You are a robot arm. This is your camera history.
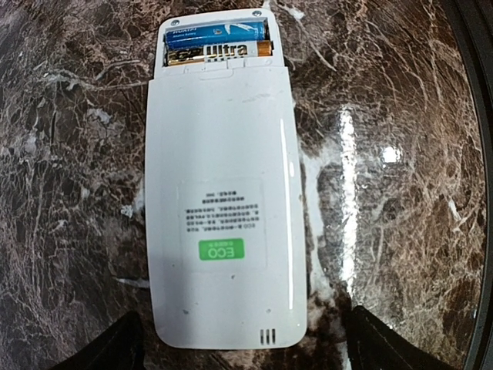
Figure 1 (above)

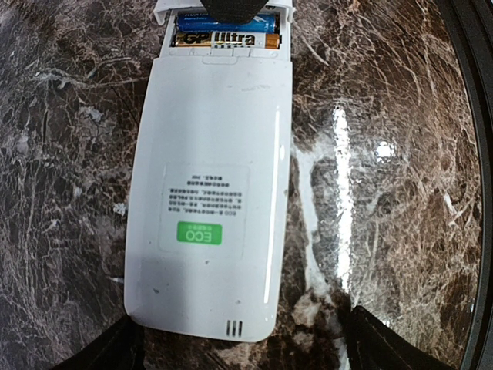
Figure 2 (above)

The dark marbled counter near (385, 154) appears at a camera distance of 101 mm.
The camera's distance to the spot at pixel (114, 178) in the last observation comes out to 105 mm.
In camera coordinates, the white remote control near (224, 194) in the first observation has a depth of 86 mm.
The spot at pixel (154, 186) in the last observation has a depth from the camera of 86 mm.
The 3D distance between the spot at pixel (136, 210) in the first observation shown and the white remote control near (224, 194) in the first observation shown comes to 44 mm.
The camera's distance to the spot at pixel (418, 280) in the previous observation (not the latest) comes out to 94 mm.
